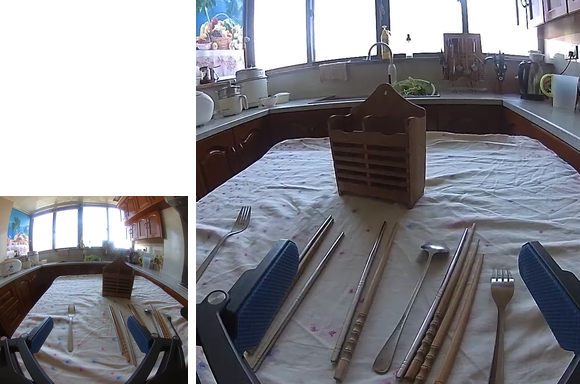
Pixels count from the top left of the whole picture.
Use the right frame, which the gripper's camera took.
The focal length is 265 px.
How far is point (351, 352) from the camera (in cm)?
16.9
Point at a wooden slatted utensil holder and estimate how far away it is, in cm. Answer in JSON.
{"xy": [378, 154], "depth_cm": 39.4}
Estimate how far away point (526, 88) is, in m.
1.34
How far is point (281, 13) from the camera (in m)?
1.95
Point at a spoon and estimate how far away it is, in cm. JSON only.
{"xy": [410, 304], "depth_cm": 22.3}
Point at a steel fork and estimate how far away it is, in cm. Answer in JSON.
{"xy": [218, 248], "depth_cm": 28.7}
